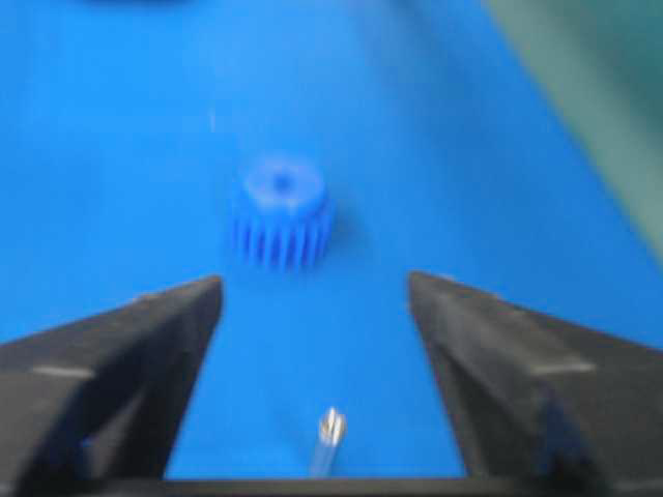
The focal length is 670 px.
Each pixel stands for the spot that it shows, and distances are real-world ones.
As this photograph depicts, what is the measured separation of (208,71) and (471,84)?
20.7 centimetres

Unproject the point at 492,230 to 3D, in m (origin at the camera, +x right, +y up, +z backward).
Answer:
(0.107, 0.018, -0.438)

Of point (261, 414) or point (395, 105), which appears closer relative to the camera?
point (261, 414)

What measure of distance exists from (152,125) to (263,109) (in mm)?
81

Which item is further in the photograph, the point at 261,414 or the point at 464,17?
the point at 464,17

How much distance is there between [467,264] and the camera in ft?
1.370

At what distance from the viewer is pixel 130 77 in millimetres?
497

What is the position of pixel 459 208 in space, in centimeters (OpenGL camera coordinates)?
(8.8, 3.3, -44.7)

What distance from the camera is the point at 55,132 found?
1.454 ft

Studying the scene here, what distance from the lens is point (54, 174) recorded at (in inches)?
16.49

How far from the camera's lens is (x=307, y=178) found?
38.2 cm

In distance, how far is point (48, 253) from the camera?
379mm

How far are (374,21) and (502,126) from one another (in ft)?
0.548

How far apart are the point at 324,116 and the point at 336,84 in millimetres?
42

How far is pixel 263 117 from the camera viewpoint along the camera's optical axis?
1.598 ft

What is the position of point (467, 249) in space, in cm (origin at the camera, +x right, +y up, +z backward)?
(8.9, 0.6, -42.5)

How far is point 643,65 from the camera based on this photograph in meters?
0.500

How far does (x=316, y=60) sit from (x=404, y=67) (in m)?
0.072

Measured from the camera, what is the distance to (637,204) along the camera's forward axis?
0.482 metres

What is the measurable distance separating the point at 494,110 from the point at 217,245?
24.9cm
